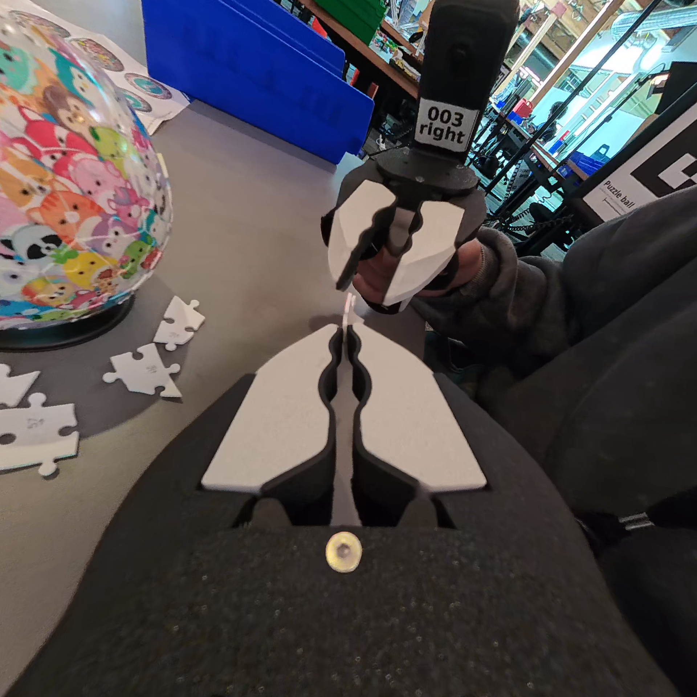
closer one (the surface at 443,51, the blue bin at pixel 248,72) = The surface at 443,51.
closer one (the surface at 91,7, the surface at 520,293) = The surface at 520,293.
closer one (the surface at 446,29, the surface at 37,139) = The surface at 37,139.
direct distance the surface at 443,51–the blue bin at pixel 248,72 = 32 centimetres.
